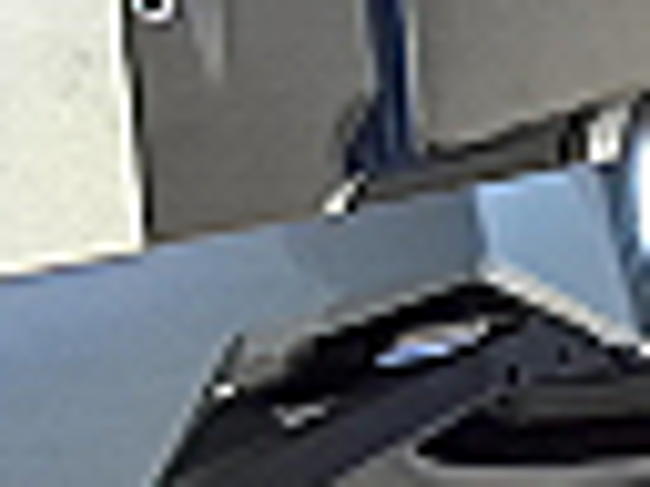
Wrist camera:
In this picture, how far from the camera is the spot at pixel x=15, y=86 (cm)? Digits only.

123.8

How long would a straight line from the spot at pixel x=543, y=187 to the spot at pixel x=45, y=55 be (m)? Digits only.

0.981

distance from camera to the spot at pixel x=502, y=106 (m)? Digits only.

0.535

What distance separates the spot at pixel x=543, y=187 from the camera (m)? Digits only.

0.326

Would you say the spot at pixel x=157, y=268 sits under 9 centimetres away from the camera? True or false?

False

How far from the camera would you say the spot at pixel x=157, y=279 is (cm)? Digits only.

20.2

